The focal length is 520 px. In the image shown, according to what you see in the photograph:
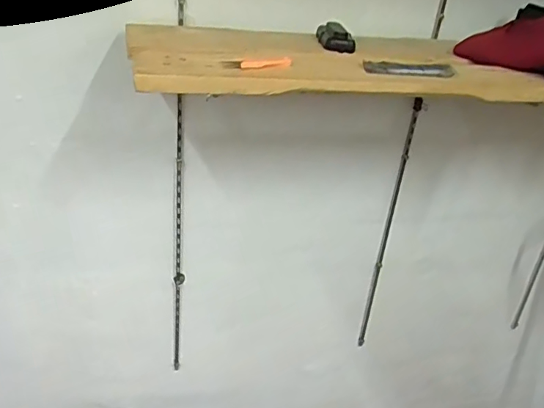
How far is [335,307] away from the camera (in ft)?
4.515

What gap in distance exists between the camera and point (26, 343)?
1.197 meters

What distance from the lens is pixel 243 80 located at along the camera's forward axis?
0.671 meters

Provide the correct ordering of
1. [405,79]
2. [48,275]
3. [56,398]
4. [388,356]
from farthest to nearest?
[388,356]
[56,398]
[48,275]
[405,79]

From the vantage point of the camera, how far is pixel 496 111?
112.1cm

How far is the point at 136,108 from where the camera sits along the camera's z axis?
964 millimetres

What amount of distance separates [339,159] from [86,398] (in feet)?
2.843

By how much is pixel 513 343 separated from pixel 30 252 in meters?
1.357

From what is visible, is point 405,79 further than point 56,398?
No

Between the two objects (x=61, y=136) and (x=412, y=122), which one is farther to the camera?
(x=412, y=122)

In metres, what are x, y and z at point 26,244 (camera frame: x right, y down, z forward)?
(-0.490, 0.081, 1.048)

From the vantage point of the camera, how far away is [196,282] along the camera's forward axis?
125.4 cm

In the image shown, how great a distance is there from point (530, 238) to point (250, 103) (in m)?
0.900

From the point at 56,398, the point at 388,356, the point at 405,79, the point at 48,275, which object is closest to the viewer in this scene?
the point at 405,79

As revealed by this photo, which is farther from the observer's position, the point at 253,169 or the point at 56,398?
the point at 56,398

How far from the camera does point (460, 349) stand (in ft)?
4.978

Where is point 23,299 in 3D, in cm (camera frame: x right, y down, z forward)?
(-53.1, 20.4, 111.9)

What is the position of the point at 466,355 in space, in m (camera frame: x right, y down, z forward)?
(0.570, 0.444, 1.536)

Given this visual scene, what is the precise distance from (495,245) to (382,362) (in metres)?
0.454

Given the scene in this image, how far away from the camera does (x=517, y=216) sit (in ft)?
4.421

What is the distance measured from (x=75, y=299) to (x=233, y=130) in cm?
50.3

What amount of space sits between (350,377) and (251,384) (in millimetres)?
288

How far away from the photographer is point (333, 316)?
1.388 metres
